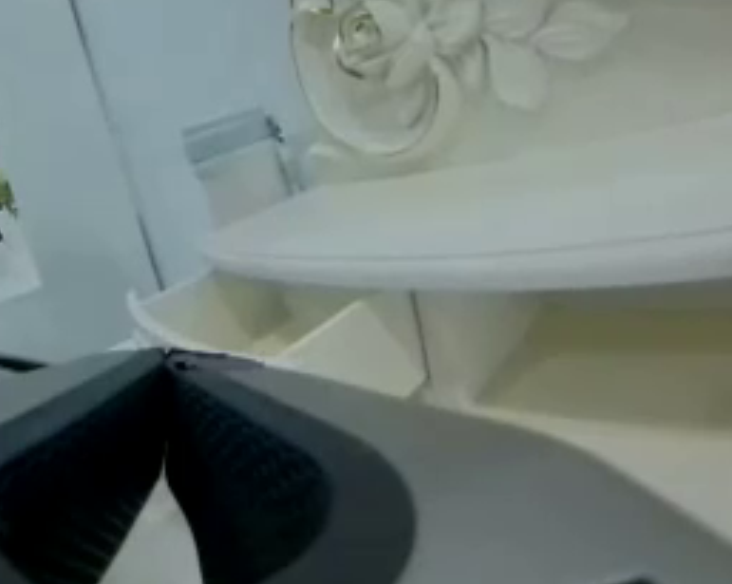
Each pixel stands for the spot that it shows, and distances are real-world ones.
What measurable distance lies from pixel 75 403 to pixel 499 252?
0.13 m

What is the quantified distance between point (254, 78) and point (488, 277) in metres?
0.38

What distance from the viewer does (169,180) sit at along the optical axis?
66.4 cm

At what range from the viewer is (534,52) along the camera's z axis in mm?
220

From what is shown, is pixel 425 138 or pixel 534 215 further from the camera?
pixel 425 138

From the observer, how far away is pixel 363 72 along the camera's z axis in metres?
0.26

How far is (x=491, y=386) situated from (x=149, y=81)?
2.076 ft

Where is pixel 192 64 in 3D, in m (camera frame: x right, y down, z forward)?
(-0.210, -0.292, 0.475)

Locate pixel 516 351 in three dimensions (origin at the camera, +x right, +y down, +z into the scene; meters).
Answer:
(0.073, 0.030, 0.231)

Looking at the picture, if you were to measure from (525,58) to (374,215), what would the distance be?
119 millimetres

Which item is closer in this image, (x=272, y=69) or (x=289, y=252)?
(x=289, y=252)

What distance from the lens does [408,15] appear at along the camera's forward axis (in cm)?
23.6

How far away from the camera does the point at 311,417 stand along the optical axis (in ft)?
0.29

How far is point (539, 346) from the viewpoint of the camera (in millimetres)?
233

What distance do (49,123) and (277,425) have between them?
0.89 metres

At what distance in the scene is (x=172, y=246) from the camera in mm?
766

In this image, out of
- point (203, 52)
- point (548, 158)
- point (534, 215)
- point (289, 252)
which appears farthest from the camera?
point (203, 52)

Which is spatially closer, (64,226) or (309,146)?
(309,146)

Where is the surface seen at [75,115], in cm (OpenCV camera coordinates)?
(-57.6, -34.0, 68.5)

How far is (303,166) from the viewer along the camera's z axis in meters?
0.37

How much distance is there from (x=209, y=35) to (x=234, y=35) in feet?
0.17

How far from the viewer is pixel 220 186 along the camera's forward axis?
0.36m

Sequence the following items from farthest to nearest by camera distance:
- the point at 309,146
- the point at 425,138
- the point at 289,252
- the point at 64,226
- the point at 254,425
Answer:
the point at 64,226, the point at 309,146, the point at 425,138, the point at 289,252, the point at 254,425
